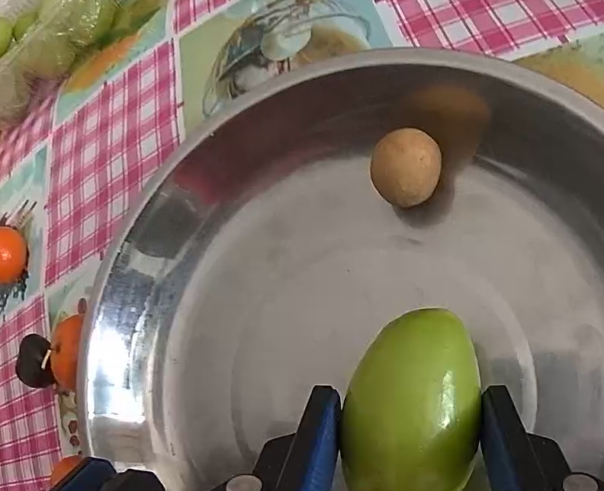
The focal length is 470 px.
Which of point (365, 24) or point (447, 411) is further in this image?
point (365, 24)

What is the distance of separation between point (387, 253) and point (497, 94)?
6.7 centimetres

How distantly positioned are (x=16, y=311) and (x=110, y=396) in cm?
15.3

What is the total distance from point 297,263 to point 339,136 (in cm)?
5.1

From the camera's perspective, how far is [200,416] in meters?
0.18

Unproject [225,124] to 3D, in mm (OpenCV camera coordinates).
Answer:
(-31, -47, 177)

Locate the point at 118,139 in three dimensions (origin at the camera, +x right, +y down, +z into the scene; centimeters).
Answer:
(-11.3, -6.4, 26.5)

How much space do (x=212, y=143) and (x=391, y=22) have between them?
0.326 feet

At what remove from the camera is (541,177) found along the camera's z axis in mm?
138

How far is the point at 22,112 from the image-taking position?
354mm

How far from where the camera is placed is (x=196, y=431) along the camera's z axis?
18.1 cm

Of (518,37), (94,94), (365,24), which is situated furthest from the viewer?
(94,94)

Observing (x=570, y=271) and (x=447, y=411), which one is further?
(x=570, y=271)

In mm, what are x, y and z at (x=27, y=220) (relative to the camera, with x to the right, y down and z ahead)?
(-203, -21, 300)

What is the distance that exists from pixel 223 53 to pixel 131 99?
70 mm

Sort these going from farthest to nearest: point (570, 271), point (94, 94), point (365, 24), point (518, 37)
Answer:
1. point (94, 94)
2. point (365, 24)
3. point (518, 37)
4. point (570, 271)

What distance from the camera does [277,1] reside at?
237 mm

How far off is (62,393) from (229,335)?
127mm

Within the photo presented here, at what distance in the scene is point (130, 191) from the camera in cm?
24.5

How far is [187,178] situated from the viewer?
0.610 ft

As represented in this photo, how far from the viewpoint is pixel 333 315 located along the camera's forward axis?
16.8 centimetres

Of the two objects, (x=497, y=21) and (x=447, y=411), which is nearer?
(x=447, y=411)

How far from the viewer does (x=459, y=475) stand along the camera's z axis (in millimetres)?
98
